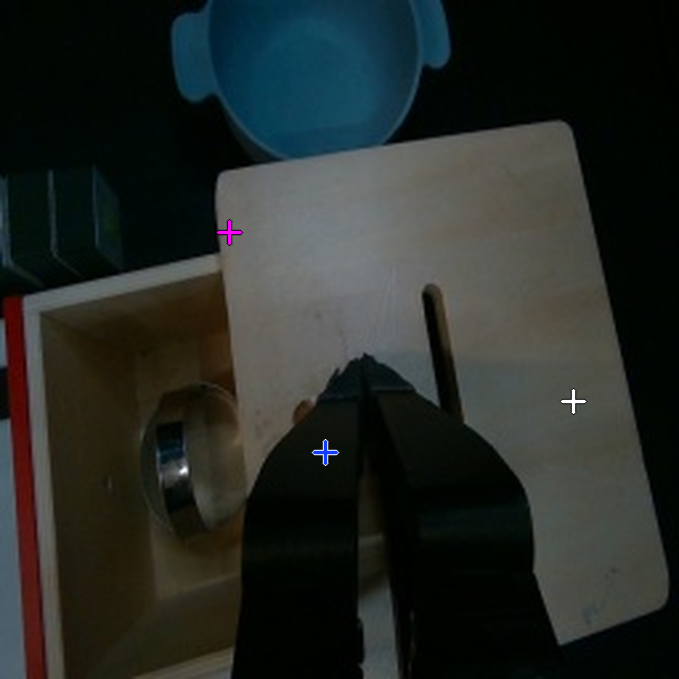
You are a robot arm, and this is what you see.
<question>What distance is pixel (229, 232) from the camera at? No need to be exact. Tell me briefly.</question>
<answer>Looks like 14 centimetres.</answer>
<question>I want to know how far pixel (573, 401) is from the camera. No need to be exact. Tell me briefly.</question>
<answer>Approximately 15 centimetres.</answer>
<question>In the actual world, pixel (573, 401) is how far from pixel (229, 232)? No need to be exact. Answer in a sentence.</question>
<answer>I'd say 13 centimetres.</answer>
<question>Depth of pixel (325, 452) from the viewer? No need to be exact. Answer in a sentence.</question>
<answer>It's about 9 centimetres away.</answer>
